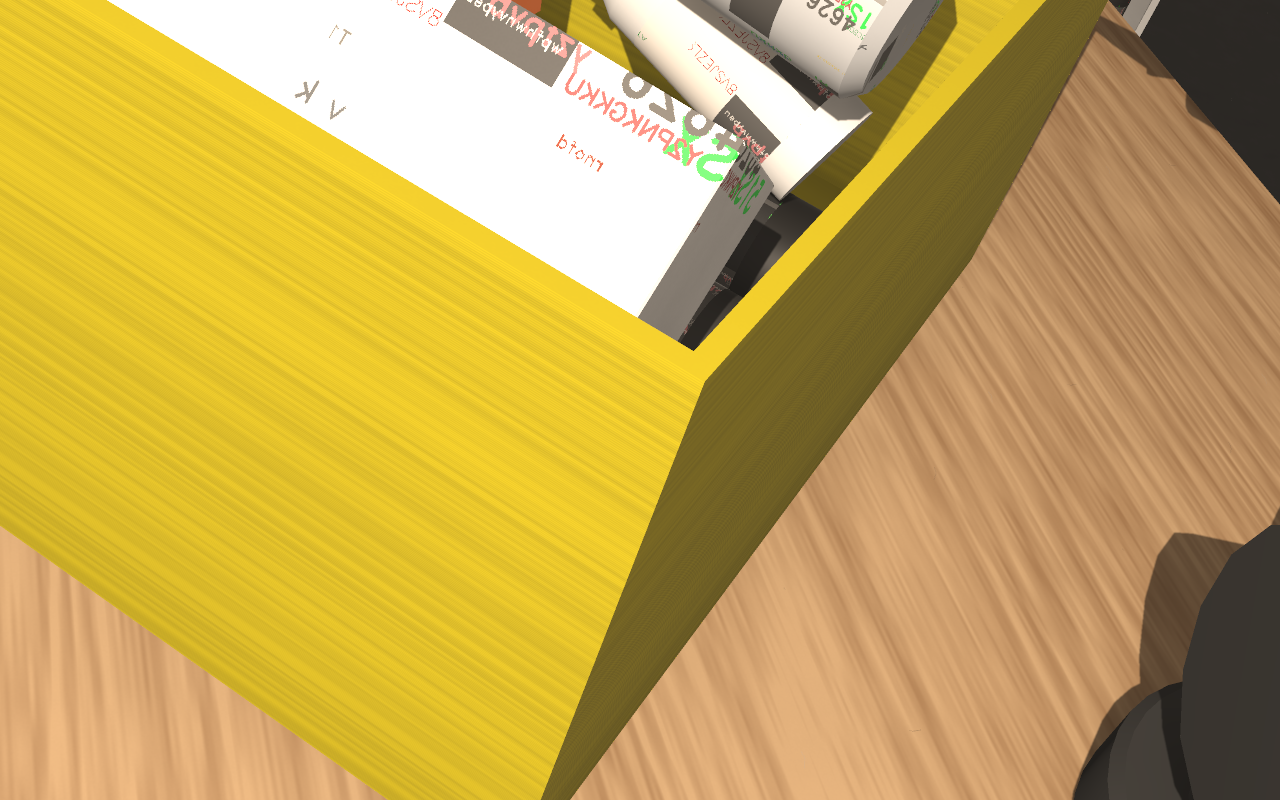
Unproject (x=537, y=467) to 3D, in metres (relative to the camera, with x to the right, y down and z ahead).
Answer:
(-0.023, 0.015, 0.343)

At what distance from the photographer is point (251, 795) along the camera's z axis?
45.6 cm

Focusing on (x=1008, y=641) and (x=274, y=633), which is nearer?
(x=274, y=633)

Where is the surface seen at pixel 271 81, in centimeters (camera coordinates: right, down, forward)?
(-10.9, -9.4, 45.2)

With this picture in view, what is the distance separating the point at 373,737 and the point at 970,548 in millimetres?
260

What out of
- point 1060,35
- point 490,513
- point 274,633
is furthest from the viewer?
point 1060,35

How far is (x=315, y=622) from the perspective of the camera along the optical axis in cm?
43.0

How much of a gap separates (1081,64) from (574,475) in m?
0.650

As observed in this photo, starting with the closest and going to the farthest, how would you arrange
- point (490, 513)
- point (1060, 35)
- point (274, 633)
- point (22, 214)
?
point (490, 513) < point (22, 214) < point (274, 633) < point (1060, 35)

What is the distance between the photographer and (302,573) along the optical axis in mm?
419

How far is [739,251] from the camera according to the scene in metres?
0.609

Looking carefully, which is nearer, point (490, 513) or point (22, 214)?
point (490, 513)

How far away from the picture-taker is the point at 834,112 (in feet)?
1.916

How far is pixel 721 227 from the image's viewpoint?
460 millimetres

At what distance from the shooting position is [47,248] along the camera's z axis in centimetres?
39.6

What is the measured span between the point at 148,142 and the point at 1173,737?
1.233 feet

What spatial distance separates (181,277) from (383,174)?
79mm

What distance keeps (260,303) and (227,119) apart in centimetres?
4.9

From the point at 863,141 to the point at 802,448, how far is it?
0.799ft

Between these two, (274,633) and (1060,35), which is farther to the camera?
(1060,35)

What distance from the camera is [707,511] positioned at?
0.404m

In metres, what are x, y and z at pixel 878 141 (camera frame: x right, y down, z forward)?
(0.112, -0.121, 0.714)

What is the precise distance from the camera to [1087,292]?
2.411 ft
